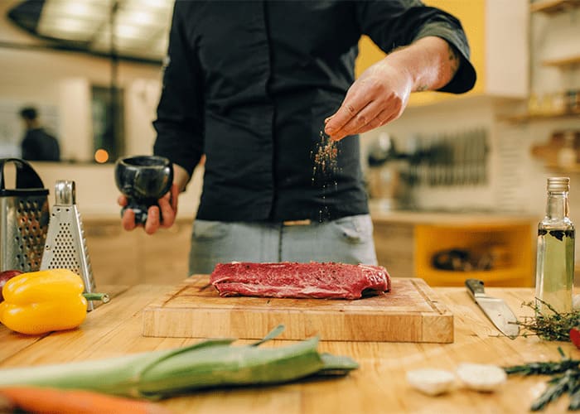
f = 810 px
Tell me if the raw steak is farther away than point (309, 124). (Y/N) N
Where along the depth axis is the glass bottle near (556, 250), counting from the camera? 3.8 feet
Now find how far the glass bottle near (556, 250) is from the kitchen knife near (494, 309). 0.5 feet
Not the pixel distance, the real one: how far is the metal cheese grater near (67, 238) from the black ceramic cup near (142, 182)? 0.6 feet
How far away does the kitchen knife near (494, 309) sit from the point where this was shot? 4.1 feet
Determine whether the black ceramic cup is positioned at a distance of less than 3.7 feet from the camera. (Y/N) N
